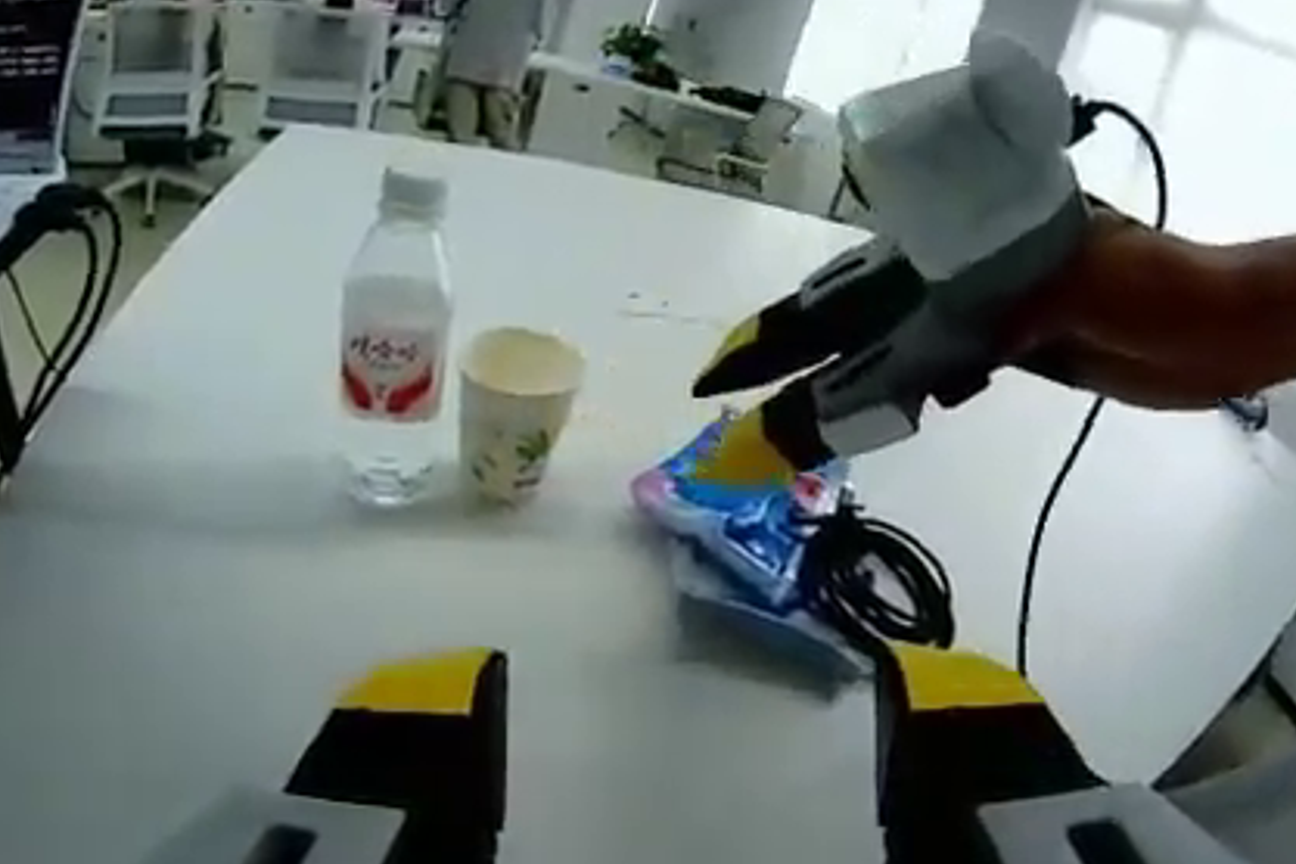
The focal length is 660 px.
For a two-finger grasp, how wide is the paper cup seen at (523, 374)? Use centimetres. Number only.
5.5
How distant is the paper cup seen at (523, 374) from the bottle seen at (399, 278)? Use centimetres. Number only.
10.9
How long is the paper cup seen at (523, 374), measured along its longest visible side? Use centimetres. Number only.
9.5
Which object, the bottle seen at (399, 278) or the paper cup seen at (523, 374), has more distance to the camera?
paper cup
